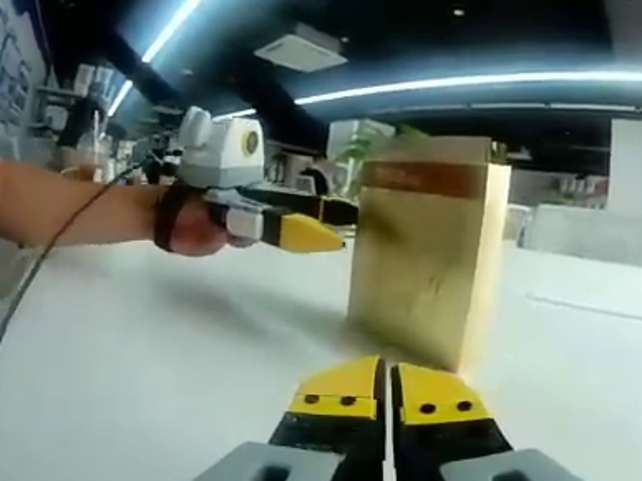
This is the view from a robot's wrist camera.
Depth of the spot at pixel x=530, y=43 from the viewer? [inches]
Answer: 110.1
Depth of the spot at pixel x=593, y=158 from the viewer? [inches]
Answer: 171.3
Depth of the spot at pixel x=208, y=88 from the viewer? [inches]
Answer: 208.4
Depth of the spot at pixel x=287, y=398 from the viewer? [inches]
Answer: 7.5
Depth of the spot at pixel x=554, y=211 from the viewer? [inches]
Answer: 39.1
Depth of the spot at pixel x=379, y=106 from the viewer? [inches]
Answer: 208.5
